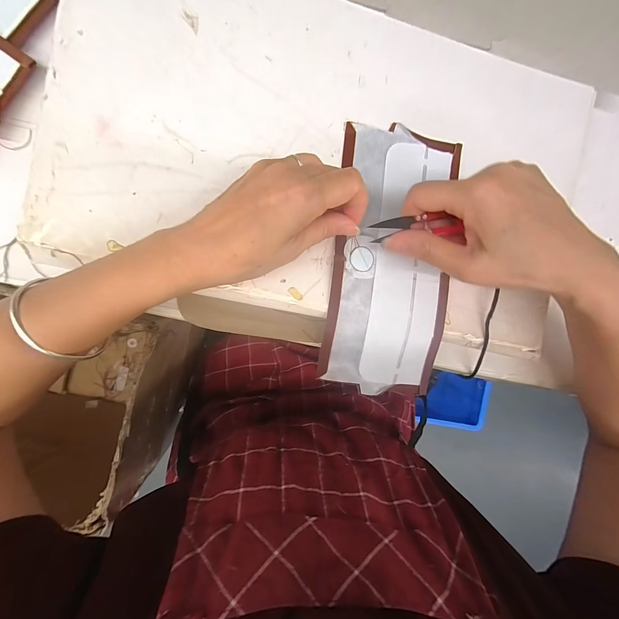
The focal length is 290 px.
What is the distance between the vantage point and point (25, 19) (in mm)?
228

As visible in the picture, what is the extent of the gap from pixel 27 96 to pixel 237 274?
0.235 m

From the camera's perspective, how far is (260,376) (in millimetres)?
440

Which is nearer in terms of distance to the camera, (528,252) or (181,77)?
(528,252)

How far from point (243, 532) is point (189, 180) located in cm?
26.4

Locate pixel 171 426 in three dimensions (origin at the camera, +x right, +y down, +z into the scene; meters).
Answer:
(-0.215, 0.182, 0.446)

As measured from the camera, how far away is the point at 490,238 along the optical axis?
18.7 cm

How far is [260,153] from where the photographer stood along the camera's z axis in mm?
243

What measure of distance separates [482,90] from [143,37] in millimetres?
292

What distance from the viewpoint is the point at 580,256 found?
18.0 centimetres

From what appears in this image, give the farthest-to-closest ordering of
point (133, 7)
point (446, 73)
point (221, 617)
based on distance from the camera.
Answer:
1. point (446, 73)
2. point (133, 7)
3. point (221, 617)

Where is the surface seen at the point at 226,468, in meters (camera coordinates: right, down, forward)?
(-0.072, 0.137, 0.247)

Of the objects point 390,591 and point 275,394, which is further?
point 275,394

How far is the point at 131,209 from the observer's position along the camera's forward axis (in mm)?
229

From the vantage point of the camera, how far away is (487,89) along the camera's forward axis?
263 mm

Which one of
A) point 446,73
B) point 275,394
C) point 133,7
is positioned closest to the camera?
point 133,7

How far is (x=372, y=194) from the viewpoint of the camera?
9.94 inches

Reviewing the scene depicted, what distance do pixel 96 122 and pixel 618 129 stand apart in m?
0.516

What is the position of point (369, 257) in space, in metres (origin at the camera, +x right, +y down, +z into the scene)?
(0.052, -0.046, 0.251)

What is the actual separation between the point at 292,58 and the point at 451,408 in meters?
1.045

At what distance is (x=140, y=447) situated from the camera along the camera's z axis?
0.349m

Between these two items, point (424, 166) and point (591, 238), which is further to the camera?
point (424, 166)

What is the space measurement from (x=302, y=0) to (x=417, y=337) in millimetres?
302
